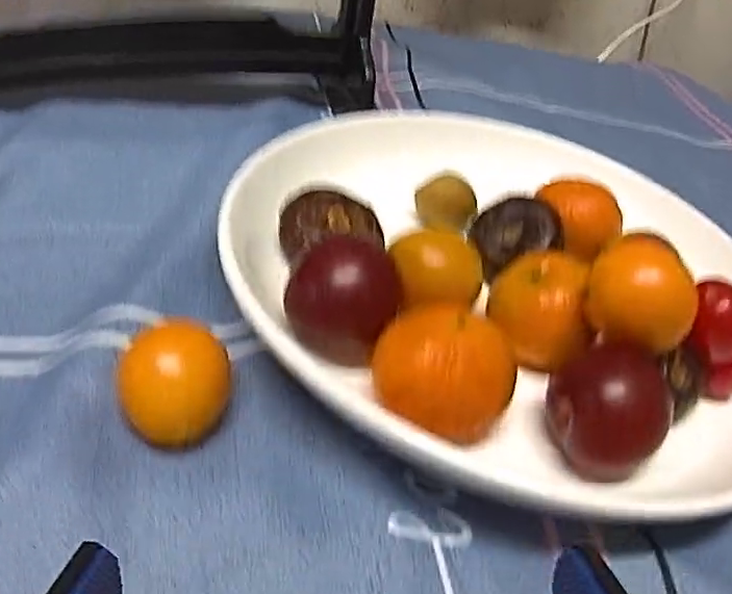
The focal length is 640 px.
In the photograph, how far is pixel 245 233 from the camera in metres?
0.234

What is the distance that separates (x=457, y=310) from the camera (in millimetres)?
194

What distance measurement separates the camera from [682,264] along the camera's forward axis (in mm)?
195

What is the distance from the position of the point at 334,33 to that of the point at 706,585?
365 millimetres

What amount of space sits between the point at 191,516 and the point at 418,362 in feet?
0.258

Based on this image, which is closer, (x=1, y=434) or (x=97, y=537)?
(x=97, y=537)

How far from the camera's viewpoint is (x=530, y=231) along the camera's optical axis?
10.26 inches

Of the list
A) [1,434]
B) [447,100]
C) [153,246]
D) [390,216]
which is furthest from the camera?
[447,100]

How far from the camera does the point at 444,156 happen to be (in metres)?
0.337

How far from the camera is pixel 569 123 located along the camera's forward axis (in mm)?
482

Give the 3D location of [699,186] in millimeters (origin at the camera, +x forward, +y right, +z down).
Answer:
(435, 251, -90)

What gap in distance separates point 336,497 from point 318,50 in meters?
0.302

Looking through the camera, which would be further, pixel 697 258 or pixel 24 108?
pixel 24 108

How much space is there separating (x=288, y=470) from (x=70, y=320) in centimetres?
10.8

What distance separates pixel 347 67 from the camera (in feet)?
1.262

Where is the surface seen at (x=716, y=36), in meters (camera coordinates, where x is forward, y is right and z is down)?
(1.097, 0.715, -0.555)

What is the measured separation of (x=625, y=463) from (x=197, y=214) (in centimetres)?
21.4

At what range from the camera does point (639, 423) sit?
0.576 feet

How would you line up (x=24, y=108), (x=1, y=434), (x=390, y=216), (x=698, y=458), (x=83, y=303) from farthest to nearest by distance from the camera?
(x=24, y=108)
(x=390, y=216)
(x=83, y=303)
(x=698, y=458)
(x=1, y=434)

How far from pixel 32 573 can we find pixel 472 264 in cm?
17.5

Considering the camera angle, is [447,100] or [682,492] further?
[447,100]

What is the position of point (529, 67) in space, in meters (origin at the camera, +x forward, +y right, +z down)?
(0.579, 0.158, -0.225)

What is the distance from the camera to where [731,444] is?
21.2 cm
